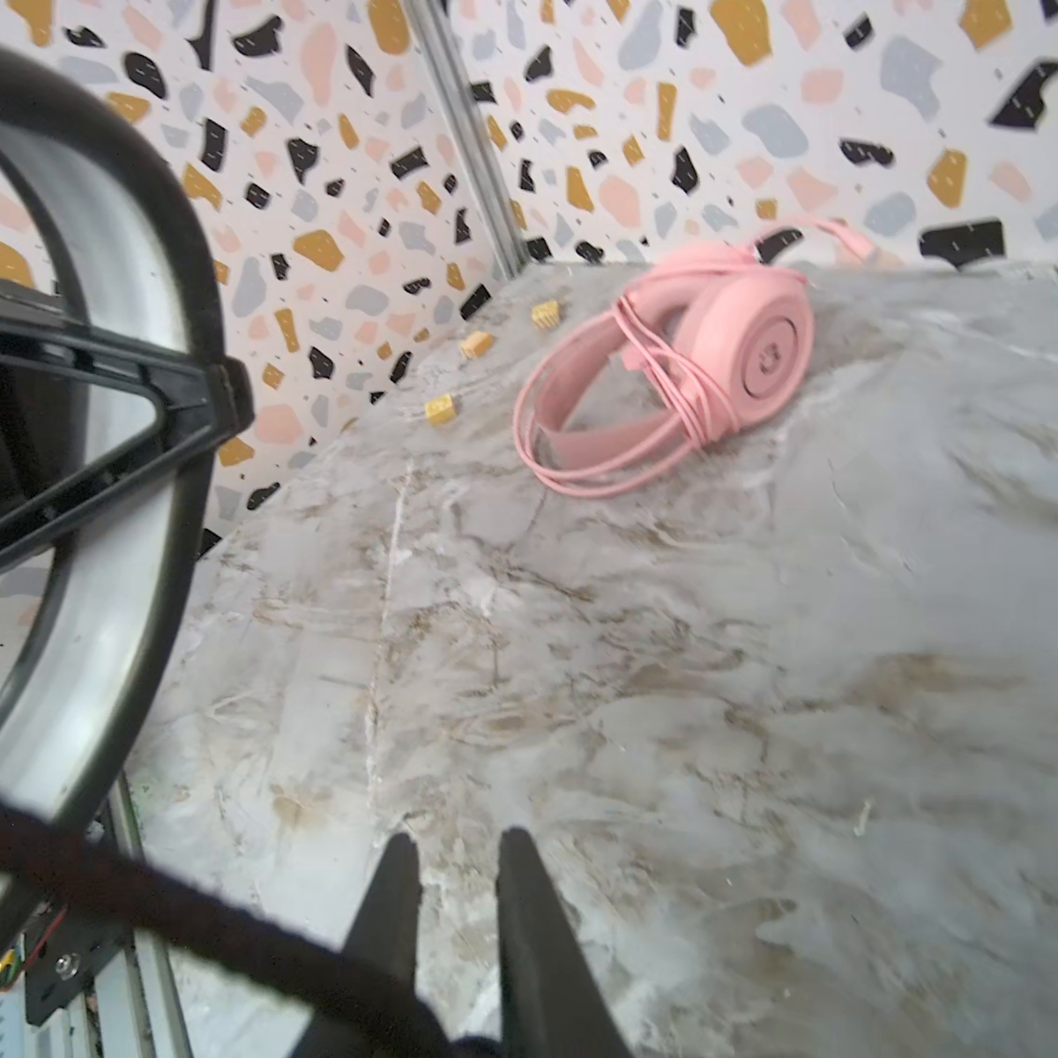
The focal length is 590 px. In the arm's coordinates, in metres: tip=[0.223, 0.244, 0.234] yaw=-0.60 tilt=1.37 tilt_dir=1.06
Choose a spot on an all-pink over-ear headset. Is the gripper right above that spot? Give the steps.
All-pink over-ear headset: pixel (729, 368)
Spot straight below the gripper: below the picture
Offset right in the picture ≈ 0.135 m
Offset up in the picture ≈ 0.321 m
Picture right, in the arm's axes = (cos(yaw), sin(yaw)) = (cos(-0.60), sin(-0.60)) = (0.825, -0.565)
Picture up, in the arm's axes = (-sin(yaw), cos(yaw)) = (0.565, 0.825)
Move = offset right × picture right + offset up × picture up = 0.135 × (0.825, -0.565) + 0.321 × (0.565, 0.825) = (0.293, 0.189) m
Target = tip + move = (0.223, 0.244) + (0.293, 0.189) = (0.516, 0.433) m
Distance to move = √(0.293² + 0.189²) = 0.349 m
Lined up (within 0.02 m)? 0.349 ≥ 0.02, so no
